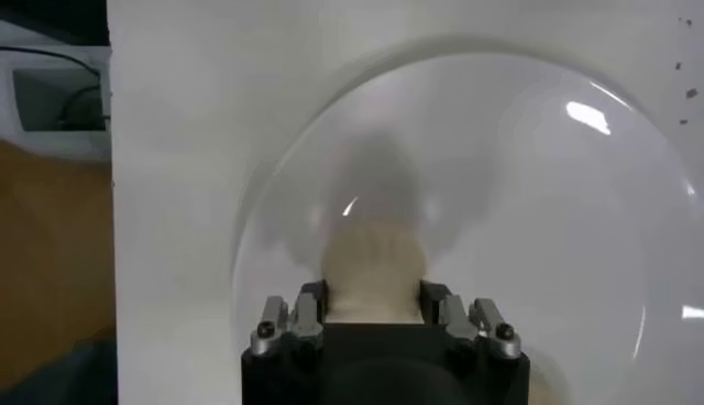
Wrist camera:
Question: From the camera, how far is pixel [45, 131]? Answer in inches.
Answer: 28.1 inches

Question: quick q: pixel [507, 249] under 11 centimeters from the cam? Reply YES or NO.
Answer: NO

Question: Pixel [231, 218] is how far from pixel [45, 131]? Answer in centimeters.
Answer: 72.8 centimeters

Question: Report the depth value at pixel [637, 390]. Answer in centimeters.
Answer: 25.9 centimeters

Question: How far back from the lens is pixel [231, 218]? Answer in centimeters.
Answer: 24.6 centimeters

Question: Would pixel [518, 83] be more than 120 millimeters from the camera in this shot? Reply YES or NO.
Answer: YES

